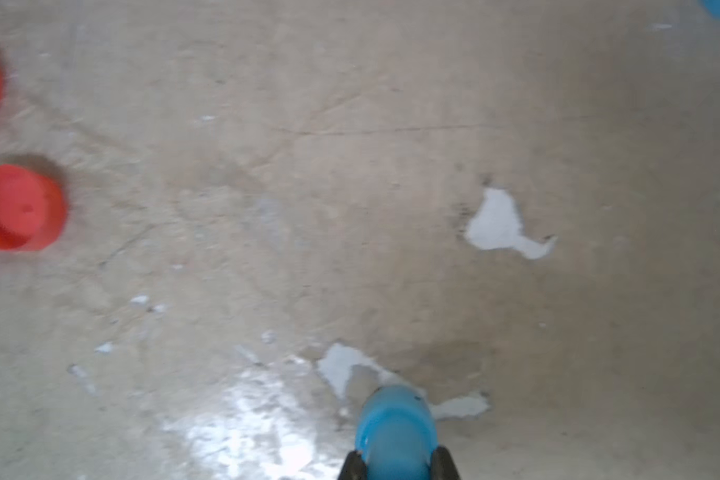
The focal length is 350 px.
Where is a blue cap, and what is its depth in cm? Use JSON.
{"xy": [396, 430], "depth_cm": 9.8}
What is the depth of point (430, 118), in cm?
12.5
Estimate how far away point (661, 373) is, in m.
0.13
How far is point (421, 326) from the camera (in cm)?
12.6
